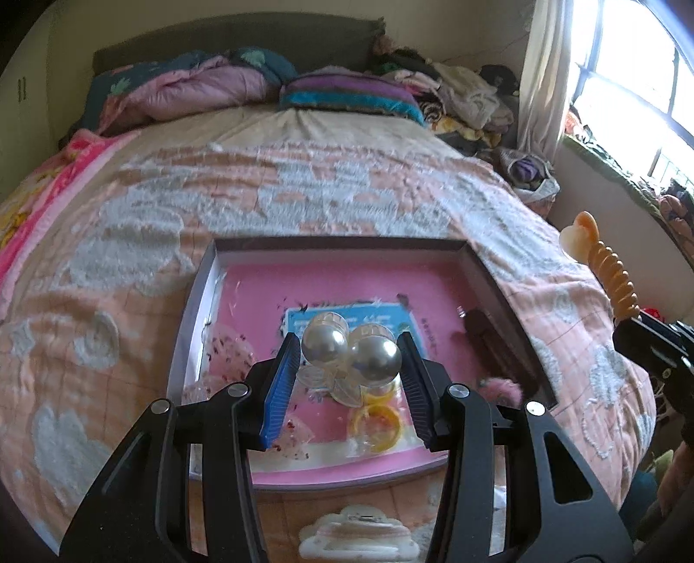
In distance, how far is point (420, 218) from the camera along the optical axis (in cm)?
39.8

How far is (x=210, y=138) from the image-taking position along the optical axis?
601 millimetres

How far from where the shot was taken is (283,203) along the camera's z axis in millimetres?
376

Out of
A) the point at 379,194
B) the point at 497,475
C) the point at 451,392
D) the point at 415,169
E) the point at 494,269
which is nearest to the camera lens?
the point at 451,392

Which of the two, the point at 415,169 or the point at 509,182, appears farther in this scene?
the point at 509,182

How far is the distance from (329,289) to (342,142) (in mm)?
500

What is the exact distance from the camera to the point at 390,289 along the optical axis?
281mm

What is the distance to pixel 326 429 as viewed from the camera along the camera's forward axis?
17.2cm

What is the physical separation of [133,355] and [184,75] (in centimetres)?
113.8

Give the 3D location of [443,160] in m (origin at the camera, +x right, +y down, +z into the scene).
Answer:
(0.245, -0.292, 0.595)

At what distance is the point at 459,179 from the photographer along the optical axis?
556 millimetres

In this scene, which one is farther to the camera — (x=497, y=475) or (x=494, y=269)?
(x=494, y=269)

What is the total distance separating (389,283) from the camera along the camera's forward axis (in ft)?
0.941

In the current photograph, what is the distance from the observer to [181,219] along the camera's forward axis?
0.319 meters

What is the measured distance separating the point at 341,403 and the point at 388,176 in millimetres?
436

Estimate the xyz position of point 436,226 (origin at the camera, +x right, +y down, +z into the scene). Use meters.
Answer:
(0.138, -0.076, 0.389)

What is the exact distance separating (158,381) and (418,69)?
6.005 ft

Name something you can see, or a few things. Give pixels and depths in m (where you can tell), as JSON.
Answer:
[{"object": "blue card", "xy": [347, 318]}, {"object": "dark clip", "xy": [490, 341], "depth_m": 0.222}, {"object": "pink-lined tray", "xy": [329, 476], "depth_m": 0.145}]
